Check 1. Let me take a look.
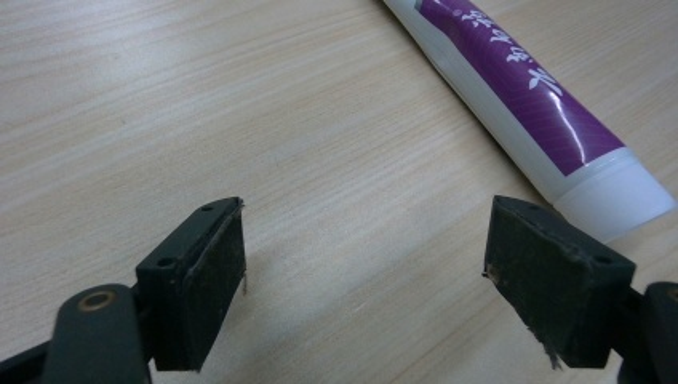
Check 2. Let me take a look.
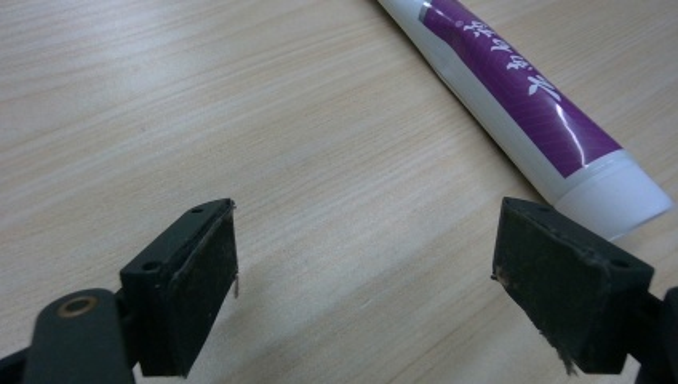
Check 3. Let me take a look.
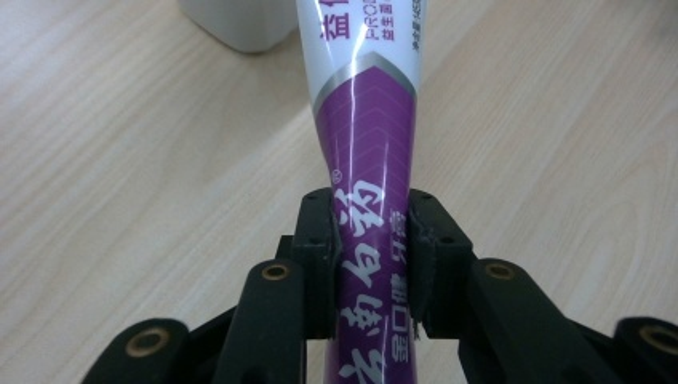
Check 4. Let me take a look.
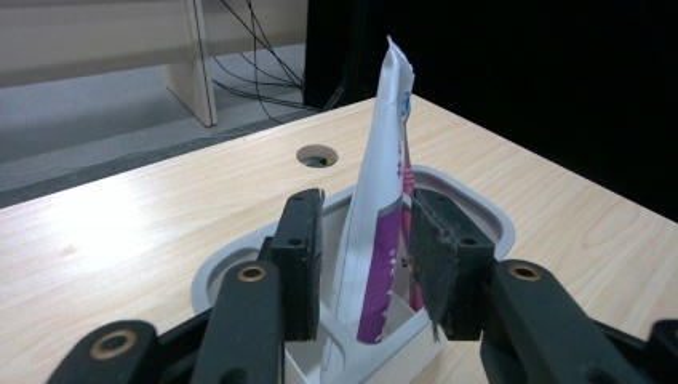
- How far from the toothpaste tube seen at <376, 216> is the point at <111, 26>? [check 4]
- 144.0cm
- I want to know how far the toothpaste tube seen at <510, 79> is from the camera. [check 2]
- 13.8cm
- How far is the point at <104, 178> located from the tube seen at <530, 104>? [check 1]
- 15.6cm
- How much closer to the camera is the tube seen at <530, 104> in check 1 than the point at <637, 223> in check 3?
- 6.1cm
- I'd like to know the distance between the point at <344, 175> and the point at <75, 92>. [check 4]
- 203.2cm
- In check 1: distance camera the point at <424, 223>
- 12.9cm
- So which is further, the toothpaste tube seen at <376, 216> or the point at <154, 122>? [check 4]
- the point at <154, 122>
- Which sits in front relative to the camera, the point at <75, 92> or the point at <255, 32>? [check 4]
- the point at <255, 32>
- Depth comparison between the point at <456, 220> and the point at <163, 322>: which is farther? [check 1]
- the point at <456, 220>
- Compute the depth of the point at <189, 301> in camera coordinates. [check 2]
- 6.7cm
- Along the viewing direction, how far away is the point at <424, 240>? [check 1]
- 12.5cm
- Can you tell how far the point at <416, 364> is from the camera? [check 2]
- 10.9cm
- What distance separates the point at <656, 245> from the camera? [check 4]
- 34.3cm
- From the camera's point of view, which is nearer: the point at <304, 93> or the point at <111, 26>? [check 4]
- the point at <111, 26>
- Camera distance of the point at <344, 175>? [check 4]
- 39.2cm
